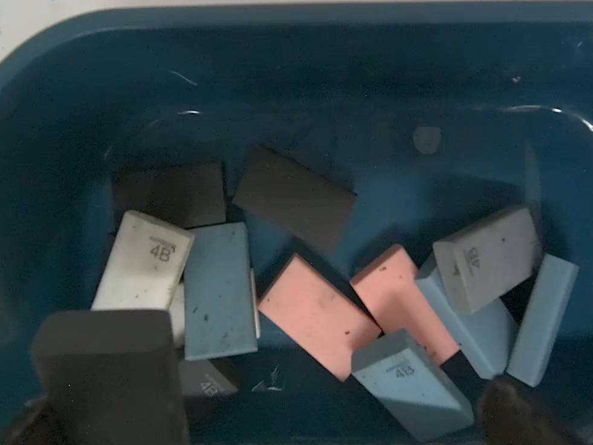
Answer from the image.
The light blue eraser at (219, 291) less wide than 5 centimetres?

Yes.

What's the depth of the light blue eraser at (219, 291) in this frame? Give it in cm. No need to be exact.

15 centimetres.

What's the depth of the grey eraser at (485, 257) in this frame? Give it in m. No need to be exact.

0.15 metres.

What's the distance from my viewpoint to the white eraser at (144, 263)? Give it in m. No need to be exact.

0.14 metres.

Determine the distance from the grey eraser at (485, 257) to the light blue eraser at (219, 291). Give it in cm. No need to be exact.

10 centimetres.

